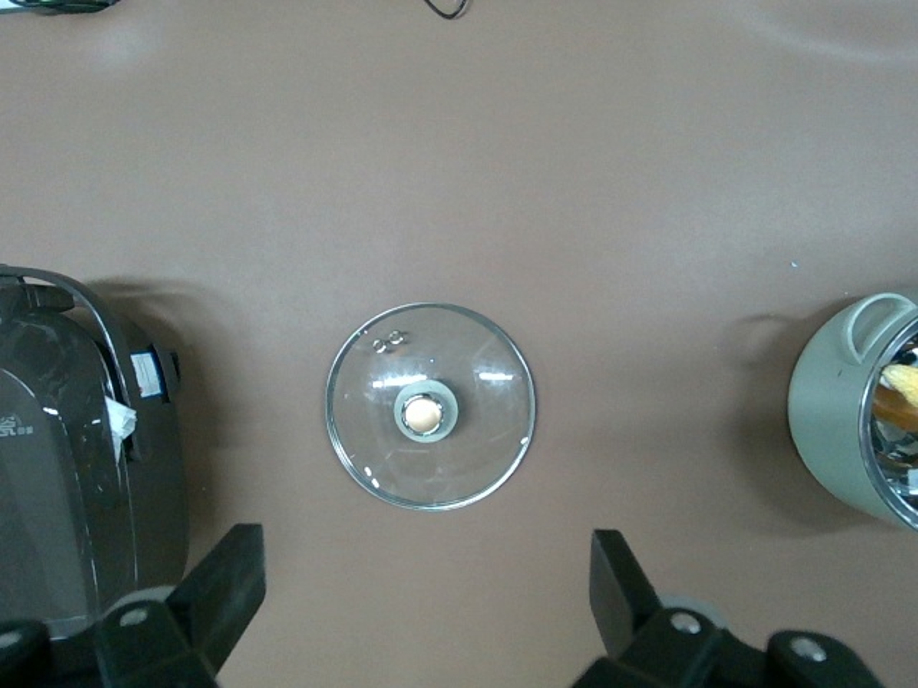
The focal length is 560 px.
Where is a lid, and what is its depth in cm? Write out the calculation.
Pixel: (428, 393)
Edges: (326, 407), (534, 407)
Size in pixels = 534 - 326 = 208 px
Actual size ~ 24.2 cm
Distance from the camera = focal length * actual size / size in pixels = 560 * 24.2 / 208 = 65.2 cm
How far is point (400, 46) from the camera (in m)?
0.63
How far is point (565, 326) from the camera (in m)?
0.64
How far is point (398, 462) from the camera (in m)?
0.65
